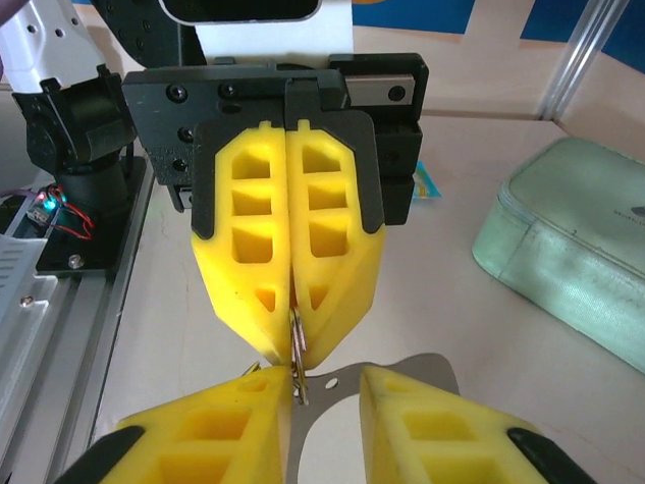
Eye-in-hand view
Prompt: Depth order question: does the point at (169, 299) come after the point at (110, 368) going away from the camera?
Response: Yep.

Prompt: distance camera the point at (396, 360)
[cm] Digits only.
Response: 34.6

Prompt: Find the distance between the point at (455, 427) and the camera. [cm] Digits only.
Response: 7.0

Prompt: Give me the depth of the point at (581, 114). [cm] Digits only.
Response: 75.1

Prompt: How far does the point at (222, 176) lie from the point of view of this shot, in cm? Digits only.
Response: 10.9

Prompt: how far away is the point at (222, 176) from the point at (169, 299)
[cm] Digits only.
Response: 29.0

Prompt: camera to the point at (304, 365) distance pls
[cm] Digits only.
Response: 9.7

